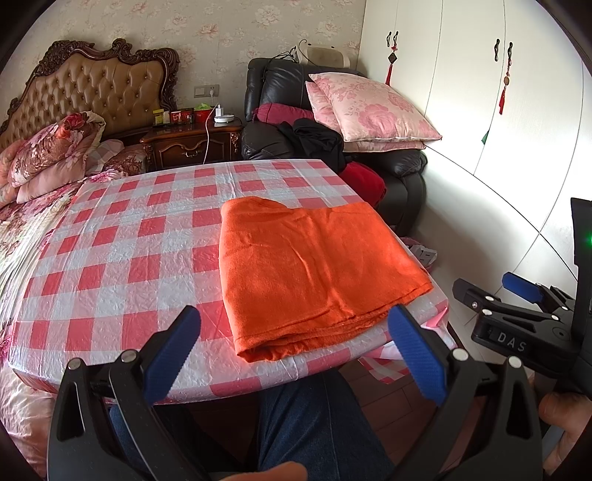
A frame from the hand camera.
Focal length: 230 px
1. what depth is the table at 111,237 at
It's roughly 337mm from the lens.
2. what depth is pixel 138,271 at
It's roughly 293mm from the lens.
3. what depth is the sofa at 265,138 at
It's roughly 840mm from the lens.
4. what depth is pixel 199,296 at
It's roughly 283mm from the lens.
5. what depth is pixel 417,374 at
It's roughly 75mm from the lens.
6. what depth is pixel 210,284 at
It's roughly 300mm from the lens.
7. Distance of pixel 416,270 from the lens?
It's about 297mm away.
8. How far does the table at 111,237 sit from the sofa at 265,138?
My estimate is 689mm.
